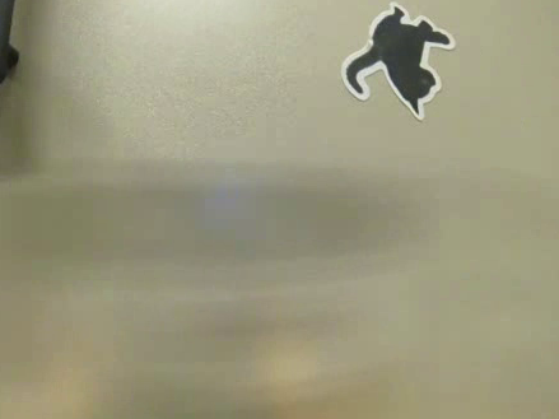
Question: From this vantage point, how far off is pixel (129, 386)? (in inches)
Answer: Pixel (129, 386) sits about 5.2 in away.

Question: What's the camera depth reading for pixel (149, 154)? (in inches)
Answer: Somewhere near 5.4 in.

Question: how far pixel (307, 350) from pixel (13, 417)
(in inches)
Answer: I'd say 5.0 in.

Question: Measure pixel (340, 331) to pixel (129, 386), straight line. (in inches)
Answer: It's about 3.4 in.

Question: distance camera pixel (307, 350)
(in inches)
Answer: Roughly 6.0 in.

Question: Depth reading at pixel (13, 417)? (in inches)
Answer: Roughly 4.7 in from the viewpoint.

